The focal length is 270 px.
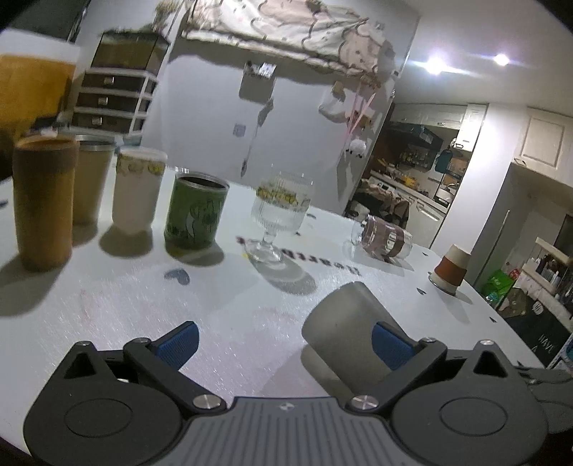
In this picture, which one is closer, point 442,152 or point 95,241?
point 95,241

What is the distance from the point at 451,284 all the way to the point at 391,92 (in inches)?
42.82

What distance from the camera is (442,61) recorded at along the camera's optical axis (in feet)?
4.162

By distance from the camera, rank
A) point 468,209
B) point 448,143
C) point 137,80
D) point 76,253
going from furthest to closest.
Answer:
1. point 448,143
2. point 468,209
3. point 137,80
4. point 76,253

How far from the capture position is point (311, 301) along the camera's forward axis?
31.4 centimetres

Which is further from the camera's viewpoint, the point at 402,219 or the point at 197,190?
the point at 402,219

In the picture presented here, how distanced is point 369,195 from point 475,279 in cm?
105.0

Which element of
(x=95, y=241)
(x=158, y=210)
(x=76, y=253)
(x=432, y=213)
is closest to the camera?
(x=76, y=253)

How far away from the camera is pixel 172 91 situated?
0.976m

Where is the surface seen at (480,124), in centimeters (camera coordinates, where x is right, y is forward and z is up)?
(159.7, 154.5, 112.3)

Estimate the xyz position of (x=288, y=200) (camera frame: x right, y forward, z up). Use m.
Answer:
(0.003, 0.316, 0.074)

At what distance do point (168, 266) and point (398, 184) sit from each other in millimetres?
2832

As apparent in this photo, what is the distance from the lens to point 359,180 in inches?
53.13

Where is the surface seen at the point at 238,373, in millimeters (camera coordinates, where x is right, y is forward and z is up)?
(-36, 187, -84)

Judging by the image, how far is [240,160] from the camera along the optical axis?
3.930ft

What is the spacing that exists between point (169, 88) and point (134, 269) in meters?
1.150

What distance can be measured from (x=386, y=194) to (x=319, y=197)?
428mm

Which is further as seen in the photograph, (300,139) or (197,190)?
(300,139)

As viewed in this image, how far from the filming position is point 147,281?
0.238 m

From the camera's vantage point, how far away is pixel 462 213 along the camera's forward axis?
1.710 metres

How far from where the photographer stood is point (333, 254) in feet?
1.580

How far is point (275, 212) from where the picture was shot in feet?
1.065

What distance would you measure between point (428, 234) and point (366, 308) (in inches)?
87.32
